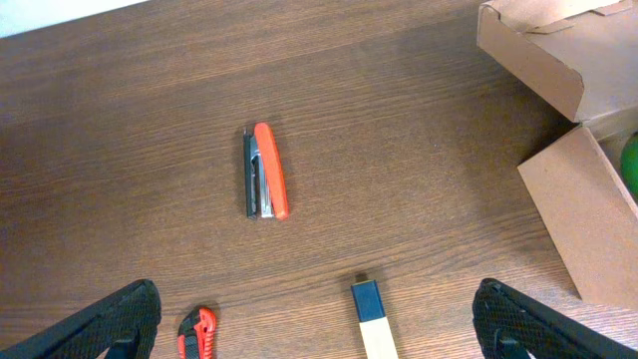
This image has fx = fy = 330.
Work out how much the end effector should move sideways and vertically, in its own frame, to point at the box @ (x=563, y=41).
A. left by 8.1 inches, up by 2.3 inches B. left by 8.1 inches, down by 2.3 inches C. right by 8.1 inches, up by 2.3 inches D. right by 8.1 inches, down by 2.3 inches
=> C. right by 8.1 inches, up by 2.3 inches
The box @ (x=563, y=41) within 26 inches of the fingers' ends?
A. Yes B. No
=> A. Yes
